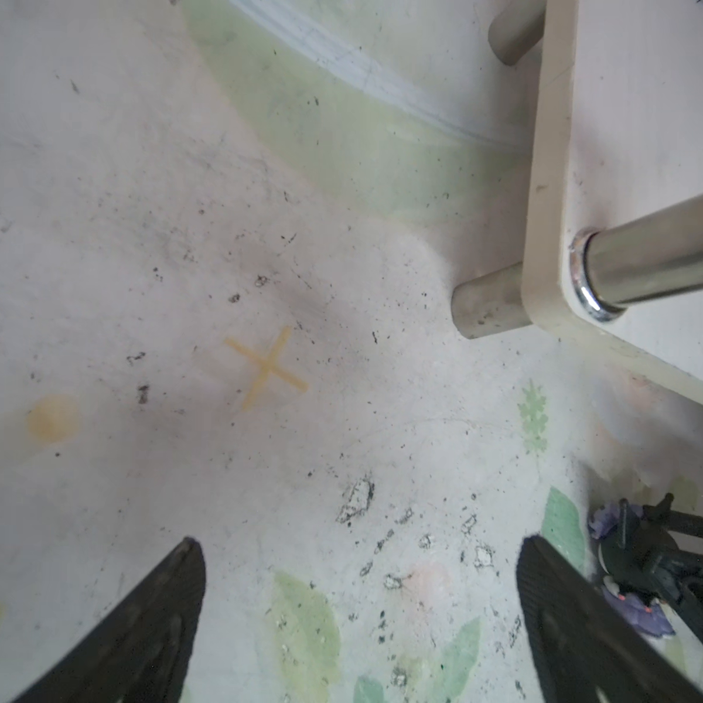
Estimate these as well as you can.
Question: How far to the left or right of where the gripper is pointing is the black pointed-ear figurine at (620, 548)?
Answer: Right by 13.0 cm.

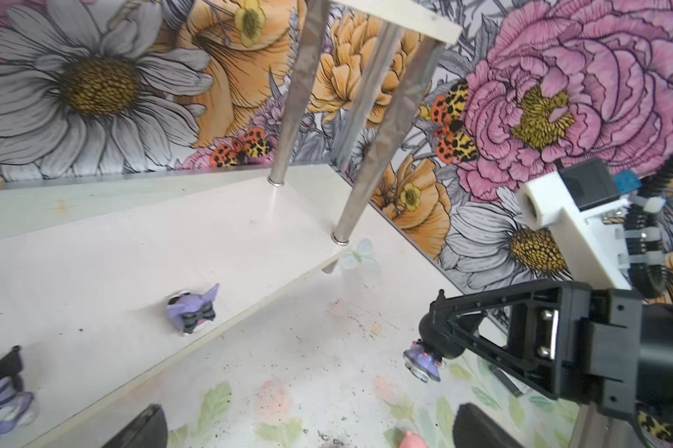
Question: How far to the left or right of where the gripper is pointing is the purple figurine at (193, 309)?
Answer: Left by 10.5 cm.

